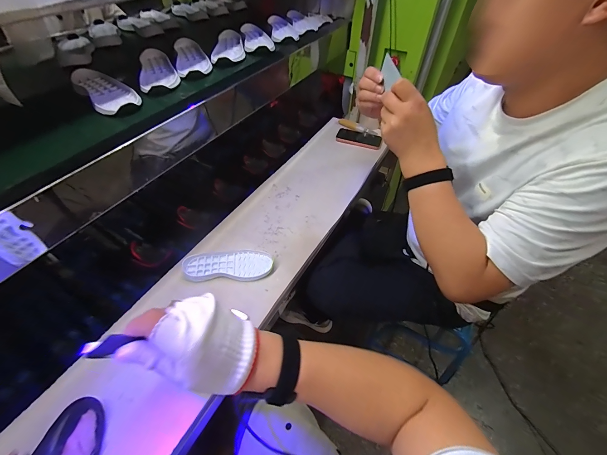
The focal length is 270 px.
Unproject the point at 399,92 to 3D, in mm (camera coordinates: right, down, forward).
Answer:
(148, -209, 424)

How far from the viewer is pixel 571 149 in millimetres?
386

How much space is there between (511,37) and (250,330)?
0.542 meters

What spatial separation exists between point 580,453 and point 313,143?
151.0 centimetres

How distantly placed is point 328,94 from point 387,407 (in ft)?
4.069

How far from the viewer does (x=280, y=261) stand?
2.177 ft

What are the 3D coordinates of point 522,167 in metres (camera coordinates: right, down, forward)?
(0.358, -0.098, 0.448)

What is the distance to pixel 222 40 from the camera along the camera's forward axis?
761 mm

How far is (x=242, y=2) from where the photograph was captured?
3.369 feet

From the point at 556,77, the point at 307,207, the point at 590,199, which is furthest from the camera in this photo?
the point at 307,207

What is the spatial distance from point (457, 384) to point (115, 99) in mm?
1491

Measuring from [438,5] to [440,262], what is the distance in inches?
32.03

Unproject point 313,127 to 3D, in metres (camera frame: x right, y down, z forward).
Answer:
(0.037, -0.384, 1.048)

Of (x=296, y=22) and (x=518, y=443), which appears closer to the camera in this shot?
(x=296, y=22)

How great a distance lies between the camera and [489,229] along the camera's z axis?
42.9 centimetres

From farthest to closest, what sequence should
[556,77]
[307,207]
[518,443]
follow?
[518,443]
[307,207]
[556,77]

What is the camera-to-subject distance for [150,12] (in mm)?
943

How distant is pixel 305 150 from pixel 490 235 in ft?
2.194

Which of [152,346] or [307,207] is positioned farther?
[307,207]

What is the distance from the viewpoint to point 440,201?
441 mm

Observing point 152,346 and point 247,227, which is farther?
point 247,227

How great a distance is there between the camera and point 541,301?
140.7cm

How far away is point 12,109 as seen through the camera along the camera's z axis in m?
0.580
